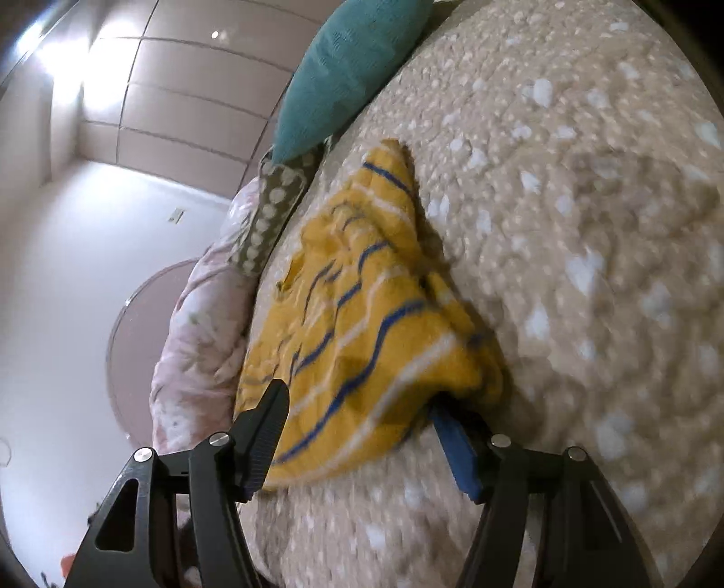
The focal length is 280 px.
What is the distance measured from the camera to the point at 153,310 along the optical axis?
4.627 feet

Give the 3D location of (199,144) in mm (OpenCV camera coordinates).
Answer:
(-1301, -1383, 1728)

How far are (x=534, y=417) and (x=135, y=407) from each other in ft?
5.559

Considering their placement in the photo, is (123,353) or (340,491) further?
(123,353)

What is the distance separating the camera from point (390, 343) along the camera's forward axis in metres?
0.107

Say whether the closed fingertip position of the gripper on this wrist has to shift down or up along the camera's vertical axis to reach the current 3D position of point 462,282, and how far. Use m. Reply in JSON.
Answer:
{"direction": "up", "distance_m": 0.051}

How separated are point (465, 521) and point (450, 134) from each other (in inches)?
8.63

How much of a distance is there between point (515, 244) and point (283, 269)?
1.591 ft

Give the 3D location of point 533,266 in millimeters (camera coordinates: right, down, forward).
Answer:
(69, -18, 93)

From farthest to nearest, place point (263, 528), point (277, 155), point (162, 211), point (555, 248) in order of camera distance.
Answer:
point (162, 211), point (277, 155), point (263, 528), point (555, 248)

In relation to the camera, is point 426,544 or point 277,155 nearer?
point 426,544

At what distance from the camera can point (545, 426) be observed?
7.5 centimetres

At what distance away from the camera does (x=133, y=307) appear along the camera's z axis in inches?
52.85

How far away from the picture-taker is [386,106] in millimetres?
279

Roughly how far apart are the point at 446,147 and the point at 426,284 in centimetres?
10.6

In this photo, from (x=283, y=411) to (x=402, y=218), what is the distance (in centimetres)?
12.5

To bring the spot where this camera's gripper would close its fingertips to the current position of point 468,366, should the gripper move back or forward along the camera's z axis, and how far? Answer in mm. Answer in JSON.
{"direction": "back", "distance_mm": 41}

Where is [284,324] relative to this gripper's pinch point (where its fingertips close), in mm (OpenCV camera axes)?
(-100, -19, 245)

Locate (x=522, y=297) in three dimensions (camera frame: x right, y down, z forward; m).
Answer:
(0.065, -0.005, 0.095)

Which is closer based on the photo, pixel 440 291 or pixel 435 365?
pixel 435 365

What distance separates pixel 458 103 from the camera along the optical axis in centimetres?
14.9

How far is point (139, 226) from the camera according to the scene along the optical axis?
65.38 inches

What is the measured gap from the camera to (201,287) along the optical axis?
2.481 ft

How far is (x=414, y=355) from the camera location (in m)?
0.098

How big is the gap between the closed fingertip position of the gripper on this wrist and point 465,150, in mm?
149

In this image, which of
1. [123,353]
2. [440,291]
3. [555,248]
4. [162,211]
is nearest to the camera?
[555,248]

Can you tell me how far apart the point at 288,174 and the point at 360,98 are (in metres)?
0.221
